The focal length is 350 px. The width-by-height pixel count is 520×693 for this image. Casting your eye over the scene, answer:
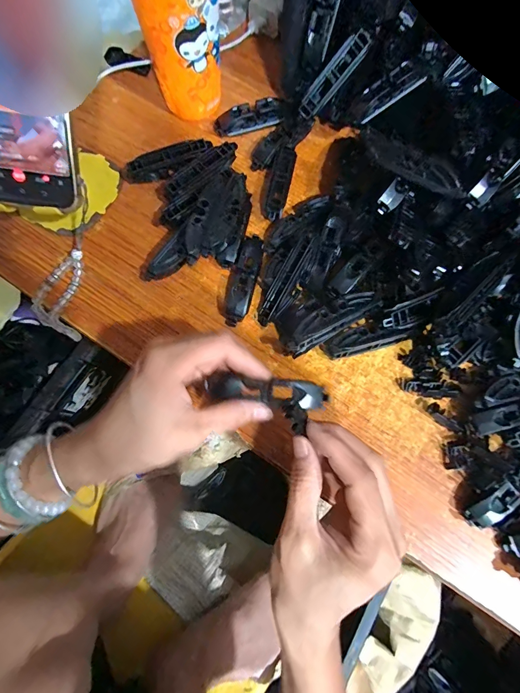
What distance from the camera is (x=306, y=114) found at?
0.33m

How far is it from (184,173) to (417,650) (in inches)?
28.99

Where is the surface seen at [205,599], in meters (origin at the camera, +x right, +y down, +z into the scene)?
(-0.064, 0.301, 0.414)

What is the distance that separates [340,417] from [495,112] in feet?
0.91

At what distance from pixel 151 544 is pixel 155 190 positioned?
39.5cm

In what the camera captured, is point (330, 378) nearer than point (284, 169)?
Yes

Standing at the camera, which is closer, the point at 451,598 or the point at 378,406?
the point at 378,406

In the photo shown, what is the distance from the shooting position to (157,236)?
0.32 m

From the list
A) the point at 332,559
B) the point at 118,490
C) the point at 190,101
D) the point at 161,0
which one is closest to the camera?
the point at 332,559

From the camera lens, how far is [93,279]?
1.004 feet

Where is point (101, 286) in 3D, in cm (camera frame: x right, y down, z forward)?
(-14.0, -5.3, 30.6)

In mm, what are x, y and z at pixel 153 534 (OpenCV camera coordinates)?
(-128, 224, 416)

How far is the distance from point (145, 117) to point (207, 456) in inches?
16.49

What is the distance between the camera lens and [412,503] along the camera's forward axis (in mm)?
259

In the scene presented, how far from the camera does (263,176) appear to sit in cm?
33.8

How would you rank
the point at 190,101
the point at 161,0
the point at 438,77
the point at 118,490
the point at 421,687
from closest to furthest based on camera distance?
1. the point at 161,0
2. the point at 438,77
3. the point at 190,101
4. the point at 118,490
5. the point at 421,687

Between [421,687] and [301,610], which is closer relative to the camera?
[301,610]

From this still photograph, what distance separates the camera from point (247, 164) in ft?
1.12

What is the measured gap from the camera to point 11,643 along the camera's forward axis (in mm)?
185

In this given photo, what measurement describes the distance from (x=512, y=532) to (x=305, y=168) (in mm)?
346

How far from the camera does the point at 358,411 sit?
0.28m

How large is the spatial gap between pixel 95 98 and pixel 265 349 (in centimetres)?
31.8

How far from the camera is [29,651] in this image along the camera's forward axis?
192mm
